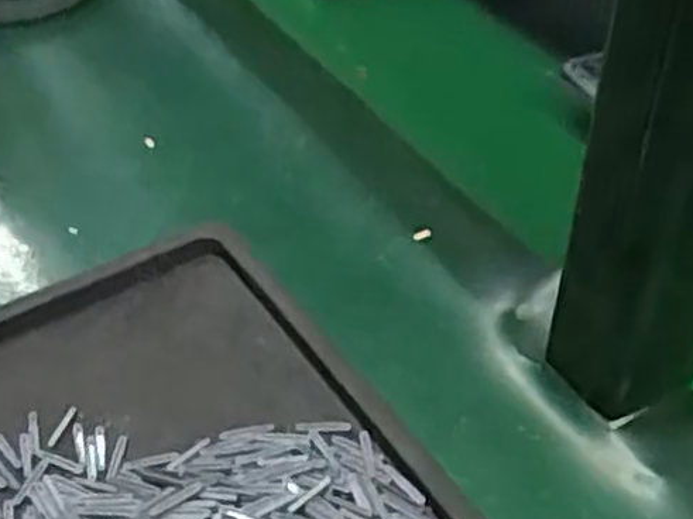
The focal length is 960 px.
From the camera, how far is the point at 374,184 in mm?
501

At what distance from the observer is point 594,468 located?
1.162 ft

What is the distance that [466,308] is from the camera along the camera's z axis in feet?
1.401

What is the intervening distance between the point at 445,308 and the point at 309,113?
0.590ft

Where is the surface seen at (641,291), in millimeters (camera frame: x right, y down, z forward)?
(103, 12, 339)

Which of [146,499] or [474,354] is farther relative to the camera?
[474,354]

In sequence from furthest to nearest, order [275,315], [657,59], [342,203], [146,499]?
[342,203]
[275,315]
[146,499]
[657,59]

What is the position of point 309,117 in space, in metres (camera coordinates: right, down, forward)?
(-0.021, -0.080, 0.560)

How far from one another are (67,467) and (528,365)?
0.615ft

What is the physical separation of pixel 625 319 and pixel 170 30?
1.293 feet

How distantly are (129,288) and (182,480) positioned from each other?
112mm

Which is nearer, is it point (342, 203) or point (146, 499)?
point (146, 499)

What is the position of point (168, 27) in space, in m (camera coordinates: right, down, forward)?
(-0.116, -0.149, 0.638)

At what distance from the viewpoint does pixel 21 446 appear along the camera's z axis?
0.363 metres

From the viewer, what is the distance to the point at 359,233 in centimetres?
49.2

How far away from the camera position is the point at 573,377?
1.234 ft

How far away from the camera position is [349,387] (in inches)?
14.52

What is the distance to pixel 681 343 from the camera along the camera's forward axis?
358 mm

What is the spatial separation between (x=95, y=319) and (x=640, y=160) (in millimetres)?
240

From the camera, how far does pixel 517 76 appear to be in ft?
1.864

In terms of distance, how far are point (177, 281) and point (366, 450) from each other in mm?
128

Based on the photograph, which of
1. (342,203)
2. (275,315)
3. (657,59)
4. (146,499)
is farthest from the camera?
(342,203)
